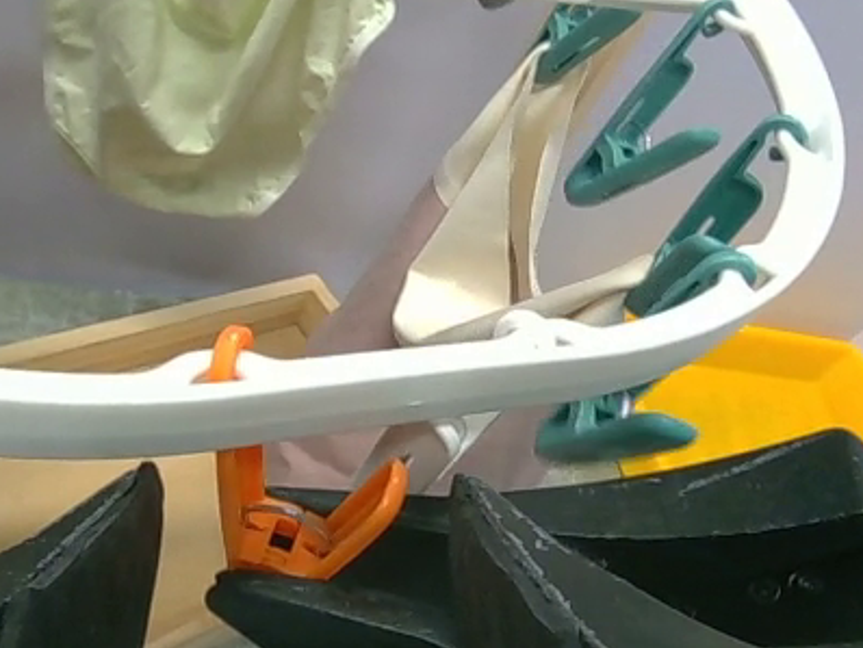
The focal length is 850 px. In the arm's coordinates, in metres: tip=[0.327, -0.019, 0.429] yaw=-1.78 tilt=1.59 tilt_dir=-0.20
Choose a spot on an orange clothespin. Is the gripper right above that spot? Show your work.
Orange clothespin: pixel (280, 536)
Spot straight below the gripper: (303, 489)
Error right in the picture ≈ 0.002 m
Error up in the picture ≈ 0.002 m
Picture right, in the arm's axes = (cos(yaw), sin(yaw)) = (cos(-1.78), sin(-1.78)) = (-0.208, -0.978)
Picture up, in the arm's axes = (-sin(yaw), cos(yaw)) = (0.978, -0.208)
Move = error right · picture right + error up · picture up = 0.002 · (-0.208, -0.978) + 0.002 · (0.978, -0.208) = (0.002, -0.002) m
Target = tip + move = (0.327, -0.019) + (0.002, -0.002) = (0.329, -0.021) m
Length of the move = √(0.002² + (-0.002)²) = 0.003 m
Lined up (within 0.02 m)? 0.003 < 0.02, so yes
